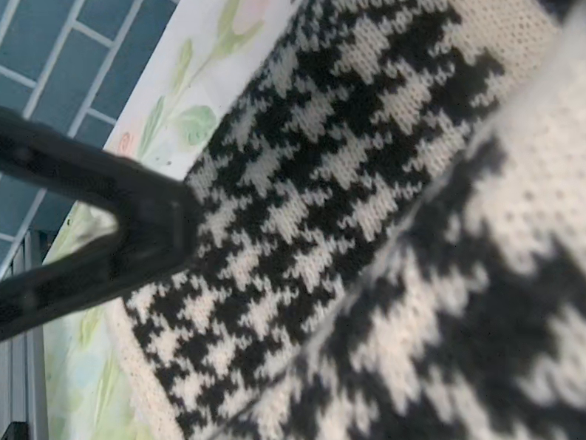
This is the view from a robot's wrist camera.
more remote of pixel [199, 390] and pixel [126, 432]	Pixel [126, 432]
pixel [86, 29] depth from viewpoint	44.3 cm
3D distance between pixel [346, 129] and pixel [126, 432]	19.0 cm
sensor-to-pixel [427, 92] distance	15.8 cm
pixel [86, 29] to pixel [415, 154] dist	38.3 cm
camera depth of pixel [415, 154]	16.1 cm
